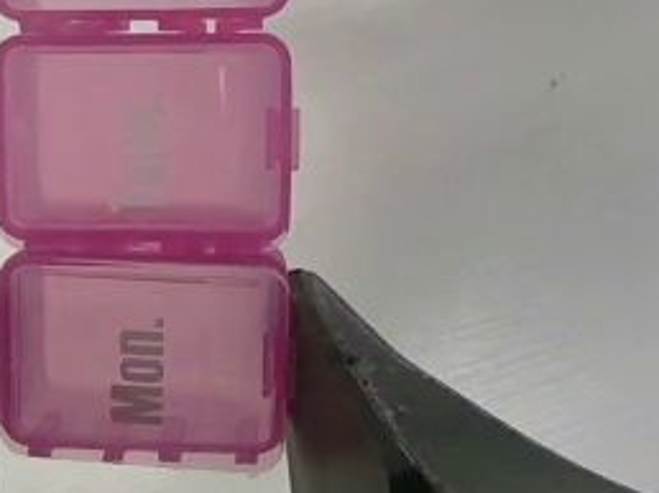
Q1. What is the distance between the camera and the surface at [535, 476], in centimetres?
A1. 8.3

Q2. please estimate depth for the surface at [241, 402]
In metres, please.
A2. 0.133

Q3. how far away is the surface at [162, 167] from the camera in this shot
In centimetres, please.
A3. 12.7

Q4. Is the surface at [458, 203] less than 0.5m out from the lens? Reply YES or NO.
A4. YES.

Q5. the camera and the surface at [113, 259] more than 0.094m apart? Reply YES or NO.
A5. YES.

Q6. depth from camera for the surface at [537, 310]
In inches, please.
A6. 12.5

